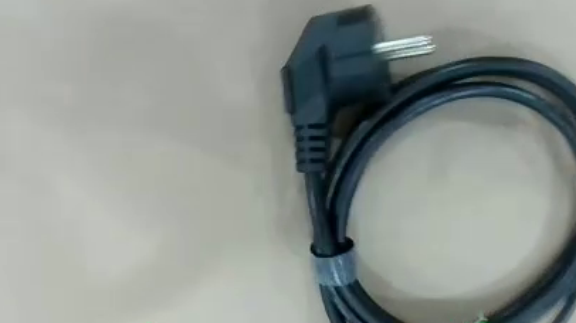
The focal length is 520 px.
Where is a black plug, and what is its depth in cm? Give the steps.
Position in the image: (336, 68)
Edge pixels: (297, 42), (362, 101)
Size in pixels = √((362 - 297)² + (101 - 42)²) = 88 px
Physical size ≈ 3.3 cm
Distance from the camera = focal length · physical size / size in pixels = 520 · 3.3 / 88 = 19.5 cm
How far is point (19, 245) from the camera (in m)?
0.207
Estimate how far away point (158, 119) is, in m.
0.200
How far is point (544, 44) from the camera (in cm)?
20.7
